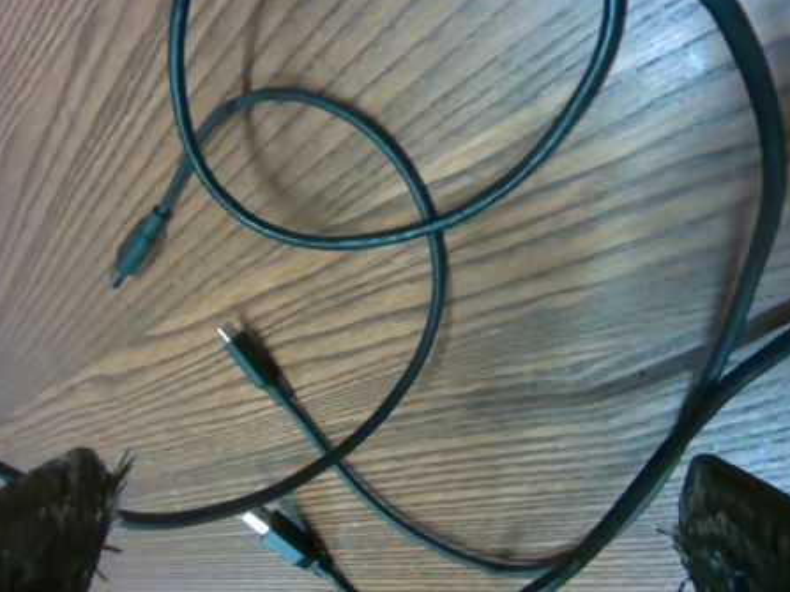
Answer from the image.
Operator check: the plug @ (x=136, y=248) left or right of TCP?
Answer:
To grasp the plug @ (x=136, y=248), the jaws have to slide left.
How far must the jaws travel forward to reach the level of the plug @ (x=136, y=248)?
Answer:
The remaining forward travel before the fingers are even with the plug @ (x=136, y=248) is 15.4 cm.
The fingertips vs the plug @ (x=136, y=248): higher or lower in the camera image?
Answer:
In the camera image, the fingertips appear lower than the plug @ (x=136, y=248).
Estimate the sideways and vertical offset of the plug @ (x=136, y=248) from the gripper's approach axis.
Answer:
To line the gripper up with the plug @ (x=136, y=248) in its own frame, it should move 11.6 cm to the left and 2.2 cm down.
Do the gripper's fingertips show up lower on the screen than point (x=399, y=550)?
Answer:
No.
